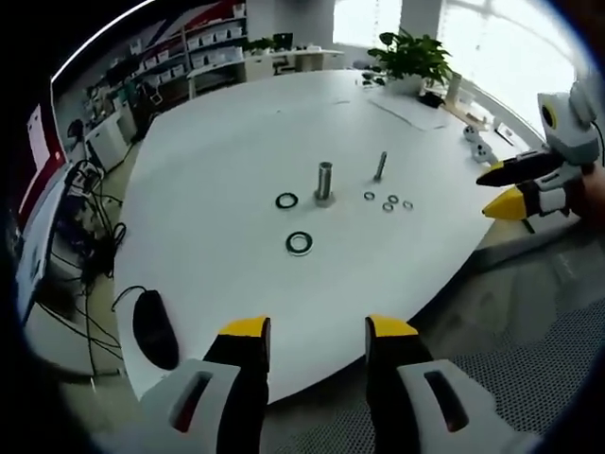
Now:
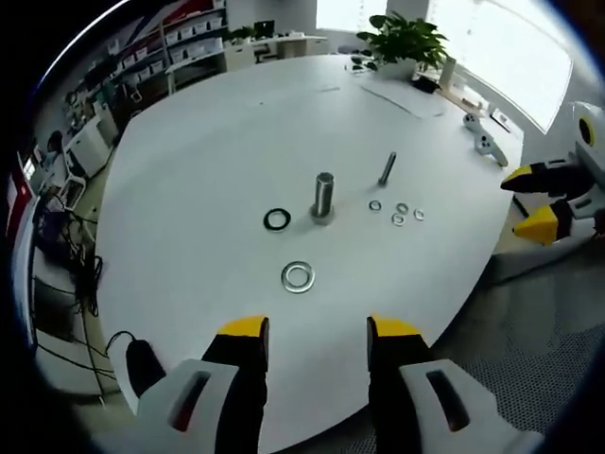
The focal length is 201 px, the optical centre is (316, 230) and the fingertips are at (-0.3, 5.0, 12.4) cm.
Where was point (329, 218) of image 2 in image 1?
[329, 201]
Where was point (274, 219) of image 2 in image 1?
[284, 201]
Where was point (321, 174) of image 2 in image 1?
[323, 163]
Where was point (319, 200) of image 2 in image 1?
[322, 185]
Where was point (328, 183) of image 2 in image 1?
[328, 169]
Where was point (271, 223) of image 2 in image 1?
[281, 203]
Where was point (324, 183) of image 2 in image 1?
[325, 169]
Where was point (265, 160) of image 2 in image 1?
[279, 156]
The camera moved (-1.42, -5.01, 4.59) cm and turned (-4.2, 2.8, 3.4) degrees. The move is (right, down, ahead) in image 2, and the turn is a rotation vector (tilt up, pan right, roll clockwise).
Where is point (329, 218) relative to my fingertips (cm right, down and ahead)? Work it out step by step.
Same point in image 1: (329, 201)
Lens distortion: small
With the camera's turn undone = (329, 201) rotated by (4.2, -2.8, -3.4) degrees = (317, 185)
Shift in y = 185 - 218 = -33 px
Pixels from centre = 185 - 230 = -45 px
Depth = (focal length × move down - pixels from centre × move ahead) / shift = (201 × (-5.01) - (-45) × 4.59) / (-33) = (-1007.01 - (-206.55)) / (-33) = -800.46 / (-33) = 24.3 cm
Right of the camera = (x - centre x) × depth / focal length = (329 - 316) × 24.3 / 201 = 1.6 cm
Down from the camera = (y - centre y) × depth / focal length = (218 - 230) × 24.3 / 201 = -1.5 cm
From the fingertips = (right, down, depth) - fingertips = (1.6, -1.5, 24.3) - (-0.3, 5.0, 12.4) = (1.9, -6.5, 11.9) cm
Would closing now pinch that exact spot? no
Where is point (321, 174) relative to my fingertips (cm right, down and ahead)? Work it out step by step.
Same point in image 1: (323, 163)
Lens distortion: too large to triangulate
Estimated depth ≈ 20.5 cm
Right of the camera ≈ 0.6 cm
Down from the camera ≈ -5.9 cm
From the fingertips = (right, down, depth) - fingertips = (0.6, -5.9, 20.5) - (-0.3, 5.0, 12.4) = (0.9, -10.9, 8.1) cm
Would closing now pinch that exact spot? no
